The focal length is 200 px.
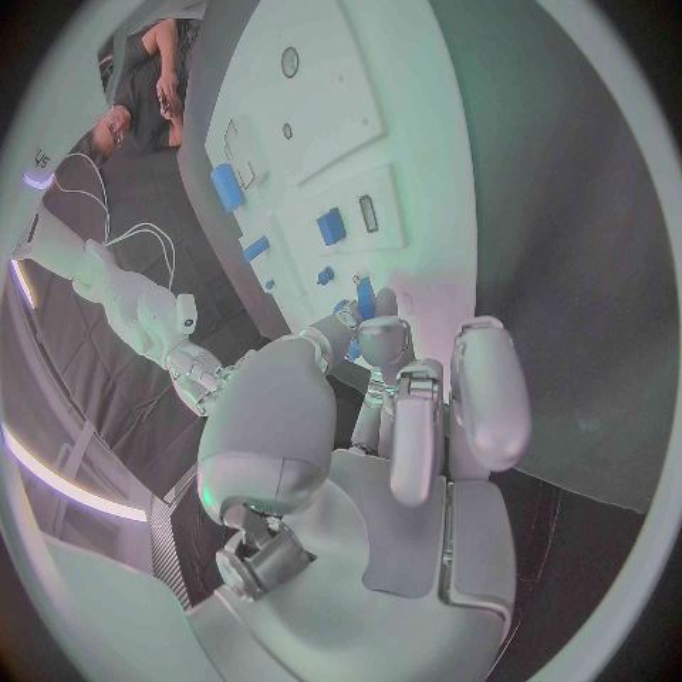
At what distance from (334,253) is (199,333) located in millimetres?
1161

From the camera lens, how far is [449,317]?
149 millimetres

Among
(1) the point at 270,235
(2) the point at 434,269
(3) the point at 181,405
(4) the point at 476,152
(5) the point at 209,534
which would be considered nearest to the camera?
(4) the point at 476,152

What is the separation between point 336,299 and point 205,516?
1.239 metres

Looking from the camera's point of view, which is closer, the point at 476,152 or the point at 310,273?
the point at 476,152

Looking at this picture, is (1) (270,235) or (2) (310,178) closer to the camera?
(2) (310,178)

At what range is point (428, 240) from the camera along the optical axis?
125mm

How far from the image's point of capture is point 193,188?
394 millimetres

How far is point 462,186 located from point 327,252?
13.9 cm

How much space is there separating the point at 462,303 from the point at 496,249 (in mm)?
43

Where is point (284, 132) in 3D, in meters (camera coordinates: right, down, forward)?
(-0.053, -0.152, 0.133)

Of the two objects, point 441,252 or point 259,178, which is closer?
point 441,252

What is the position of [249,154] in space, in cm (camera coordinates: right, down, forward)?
(-10.4, -16.7, 16.2)

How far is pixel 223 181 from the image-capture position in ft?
0.717

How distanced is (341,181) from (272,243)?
15.1cm

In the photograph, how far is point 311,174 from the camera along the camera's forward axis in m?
0.145

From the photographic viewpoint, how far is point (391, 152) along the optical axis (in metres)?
0.102

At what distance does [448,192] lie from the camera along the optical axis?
0.096 meters

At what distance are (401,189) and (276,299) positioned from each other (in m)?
0.331

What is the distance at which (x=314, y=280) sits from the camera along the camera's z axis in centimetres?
25.6

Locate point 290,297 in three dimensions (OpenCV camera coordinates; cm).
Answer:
(-9.6, -6.5, 33.9)

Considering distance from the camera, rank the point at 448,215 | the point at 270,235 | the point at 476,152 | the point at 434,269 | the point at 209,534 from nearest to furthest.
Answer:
the point at 476,152 → the point at 448,215 → the point at 434,269 → the point at 270,235 → the point at 209,534

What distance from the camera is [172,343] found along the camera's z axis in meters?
0.256
